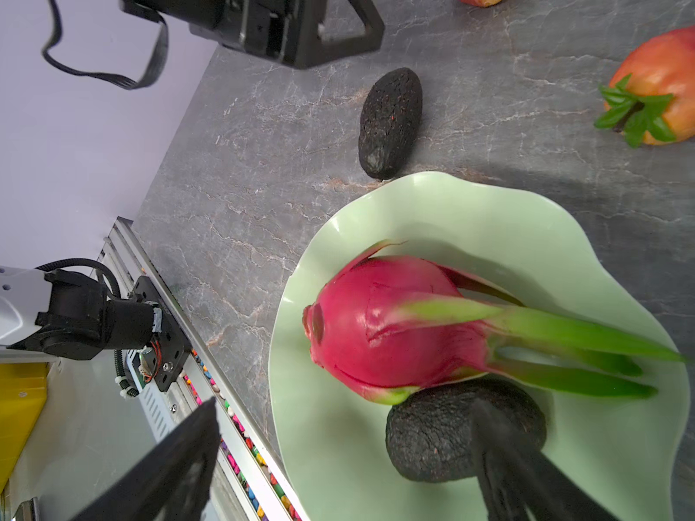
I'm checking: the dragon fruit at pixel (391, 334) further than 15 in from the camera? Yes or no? no
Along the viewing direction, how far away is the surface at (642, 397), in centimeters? 12.8 cm.
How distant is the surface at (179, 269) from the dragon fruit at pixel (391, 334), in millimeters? I'd say 411 mm.
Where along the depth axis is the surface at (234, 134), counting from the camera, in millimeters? 455 mm.
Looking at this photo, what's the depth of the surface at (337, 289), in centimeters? I'd say 18.4 cm.
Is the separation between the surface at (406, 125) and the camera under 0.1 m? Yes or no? no
